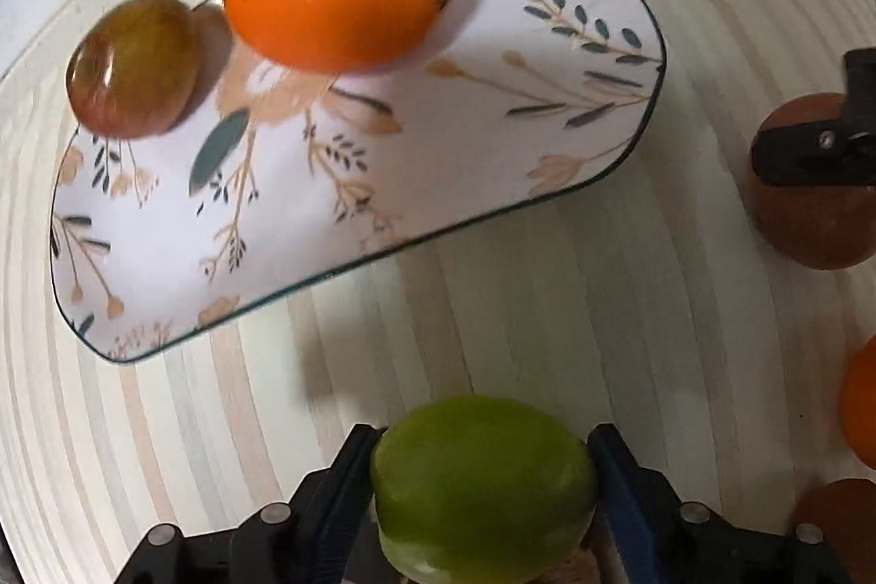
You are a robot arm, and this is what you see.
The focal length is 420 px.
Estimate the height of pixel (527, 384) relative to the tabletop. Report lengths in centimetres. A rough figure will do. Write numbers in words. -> Zero centimetres.
